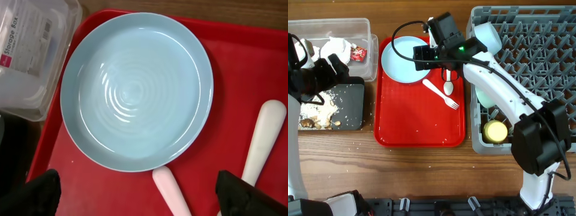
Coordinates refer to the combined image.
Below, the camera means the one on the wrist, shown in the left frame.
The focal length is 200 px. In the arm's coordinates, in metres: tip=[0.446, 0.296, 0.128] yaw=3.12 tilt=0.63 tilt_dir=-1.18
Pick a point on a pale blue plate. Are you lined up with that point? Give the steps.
Pale blue plate: at (137, 90)
Spot straight below the gripper: (168, 155)
Error right in the picture ≈ -0.040 m
Error up in the picture ≈ 0.076 m
Picture right, in the arm's axes = (cos(yaw), sin(yaw)) = (cos(3.12), sin(3.12)) = (-1.000, 0.022)
Picture up, in the arm's axes = (-sin(yaw), cos(yaw)) = (-0.022, -1.000)
Move = error right * picture right + error up * picture up = -0.040 * (-1.000, 0.022) + 0.076 * (-0.022, -1.000) = (0.038, -0.077) m
New position = tip + move = (0.446, 0.296) + (0.038, -0.077) = (0.484, 0.219) m
Length of the move = sqrt(0.038^2 + (-0.077)^2) = 0.086 m
Lined up (within 0.02 m)? 0.086 >= 0.02, so no
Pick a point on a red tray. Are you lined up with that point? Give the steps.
Red tray: at (260, 54)
Spot straight below the gripper: (168, 155)
Error right in the picture ≈ 0.097 m
Error up in the picture ≈ 0.107 m
Picture right, in the arm's axes = (cos(yaw), sin(yaw)) = (cos(3.12), sin(3.12)) = (-1.000, 0.022)
Picture up, in the arm's axes = (-sin(yaw), cos(yaw)) = (-0.022, -1.000)
Move = error right * picture right + error up * picture up = 0.097 * (-1.000, 0.022) + 0.107 * (-0.022, -1.000) = (-0.099, -0.105) m
New position = tip + move = (0.446, 0.296) + (-0.099, -0.105) = (0.347, 0.191) m
Length of the move = sqrt((-0.099)^2 + (-0.105)^2) = 0.144 m
Lined up (within 0.02 m)? 0.144 >= 0.02, so no
